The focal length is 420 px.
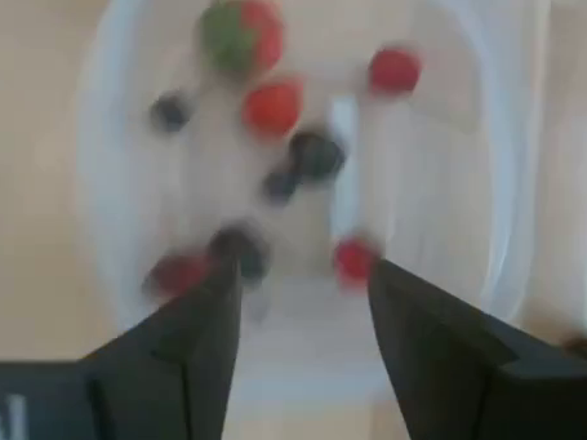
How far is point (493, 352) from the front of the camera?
0.064 m

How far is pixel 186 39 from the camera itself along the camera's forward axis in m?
0.174

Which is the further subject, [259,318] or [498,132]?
[498,132]

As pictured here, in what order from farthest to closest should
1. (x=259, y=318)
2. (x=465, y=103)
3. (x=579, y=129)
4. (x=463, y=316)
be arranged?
(x=579, y=129)
(x=465, y=103)
(x=259, y=318)
(x=463, y=316)

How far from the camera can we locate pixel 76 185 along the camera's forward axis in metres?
0.160

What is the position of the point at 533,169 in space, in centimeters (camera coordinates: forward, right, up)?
(24.6, 13.5, 2.8)

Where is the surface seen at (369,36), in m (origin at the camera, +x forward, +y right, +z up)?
(0.206, 0.036, 0.089)

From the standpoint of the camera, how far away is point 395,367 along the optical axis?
0.300 ft

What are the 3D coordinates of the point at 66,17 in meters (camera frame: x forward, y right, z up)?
(0.158, -0.089, 0.080)

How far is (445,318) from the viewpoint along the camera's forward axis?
7.5 centimetres

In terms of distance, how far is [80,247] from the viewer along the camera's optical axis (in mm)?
160

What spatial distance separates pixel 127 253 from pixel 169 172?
3.8 centimetres

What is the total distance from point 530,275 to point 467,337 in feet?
0.678

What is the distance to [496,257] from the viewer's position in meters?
0.236

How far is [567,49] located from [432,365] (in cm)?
25.6

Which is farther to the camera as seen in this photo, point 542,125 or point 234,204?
point 542,125

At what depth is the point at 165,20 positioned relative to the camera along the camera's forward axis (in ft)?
0.564

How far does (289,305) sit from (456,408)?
0.126 meters

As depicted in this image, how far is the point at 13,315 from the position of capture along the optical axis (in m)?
0.151

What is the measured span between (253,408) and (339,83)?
0.155 metres

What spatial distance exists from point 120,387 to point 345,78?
189 mm

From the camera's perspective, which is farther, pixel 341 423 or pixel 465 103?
pixel 465 103

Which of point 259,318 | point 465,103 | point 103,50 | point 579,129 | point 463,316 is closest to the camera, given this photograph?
point 463,316
